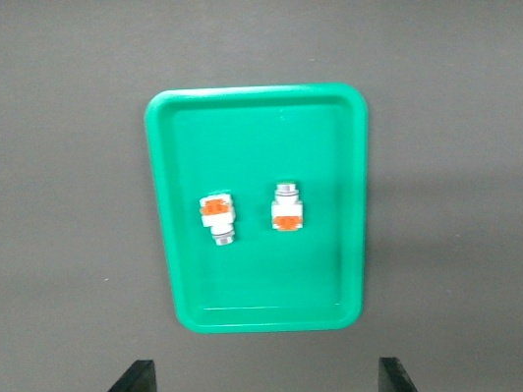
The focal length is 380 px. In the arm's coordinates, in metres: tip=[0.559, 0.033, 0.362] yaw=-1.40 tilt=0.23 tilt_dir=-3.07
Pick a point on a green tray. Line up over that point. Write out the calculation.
Green tray: at (260, 285)
Where the gripper would land: (290, 206)
Error right in the image ≈ -0.046 m
Error up in the image ≈ -0.125 m
Image right, in the arm's axes = (cos(yaw), sin(yaw)) = (cos(-1.40), sin(-1.40)) = (0.170, -0.985)
Image up, in the arm's axes = (-sin(yaw), cos(yaw)) = (0.985, 0.170)
Move = error right × image right + error up × image up = -0.046 × (0.170, -0.985) + (-0.125) × (0.985, 0.170) = (-0.131, 0.024) m
Goal = tip + move = (0.559, 0.033) + (-0.131, 0.024) = (0.428, 0.057) m
Length of the move = √((-0.131)² + 0.024²) = 0.133 m
Lined up already (within 0.02 m)? 0.133 ≥ 0.02, so no
